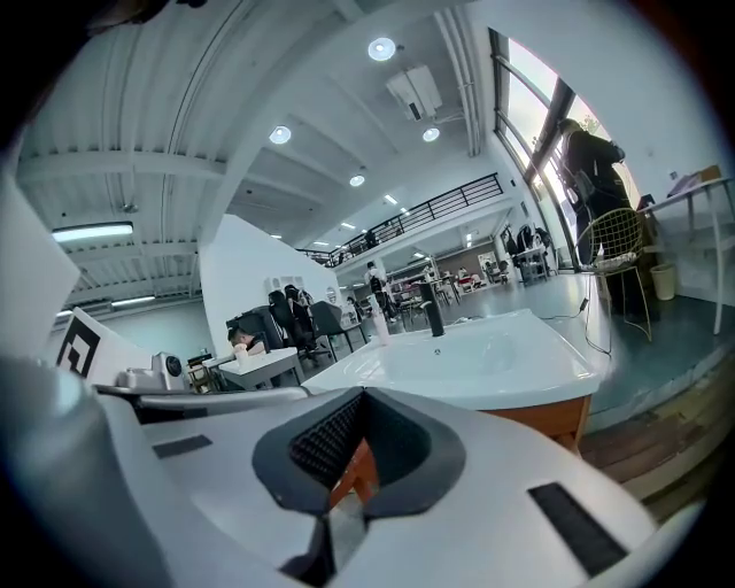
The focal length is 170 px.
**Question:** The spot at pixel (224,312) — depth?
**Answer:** 2.5 m

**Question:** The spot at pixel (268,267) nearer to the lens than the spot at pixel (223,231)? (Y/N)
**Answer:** N

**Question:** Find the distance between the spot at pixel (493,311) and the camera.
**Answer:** 2.2 m

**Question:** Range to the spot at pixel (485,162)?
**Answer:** 4.3 m

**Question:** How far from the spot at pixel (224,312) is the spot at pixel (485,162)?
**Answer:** 8.3 m

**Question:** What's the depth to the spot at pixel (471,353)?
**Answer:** 0.4 m

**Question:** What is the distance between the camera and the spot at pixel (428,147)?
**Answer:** 4.9 m

